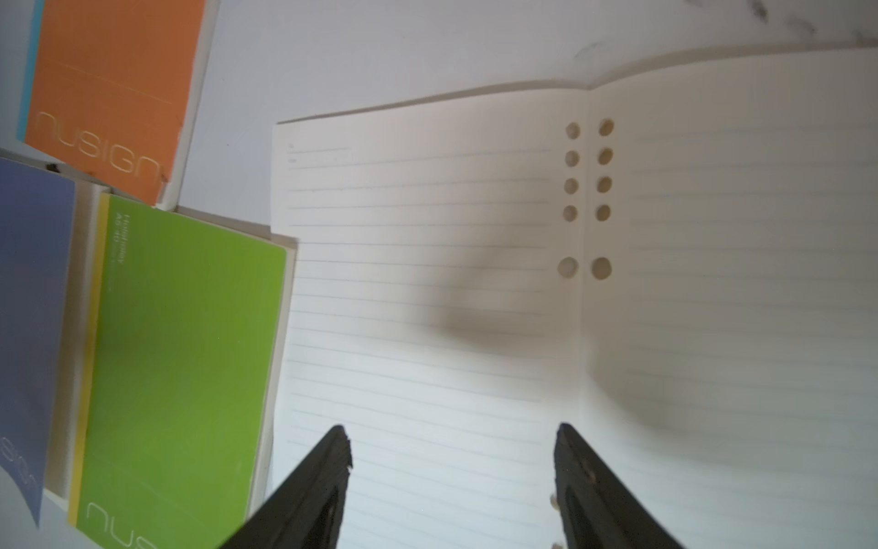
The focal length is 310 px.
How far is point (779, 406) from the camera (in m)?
0.11
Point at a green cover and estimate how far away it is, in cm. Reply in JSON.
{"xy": [193, 279], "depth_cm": 17.7}
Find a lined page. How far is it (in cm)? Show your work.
Location: (419, 199)
Endpoints: (289, 320), (577, 318)
Span in pixels = √((577 − 289)² + (320 − 318)²) = 288 px
True span ≈ 13.9 cm
Distance from the camera = focal length × true span / span in pixels = 310 × 13.9 / 288 = 15.0 cm
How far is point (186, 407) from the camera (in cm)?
18.1
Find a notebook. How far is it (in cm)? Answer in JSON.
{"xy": [605, 258], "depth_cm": 12.2}
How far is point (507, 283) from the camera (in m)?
0.13
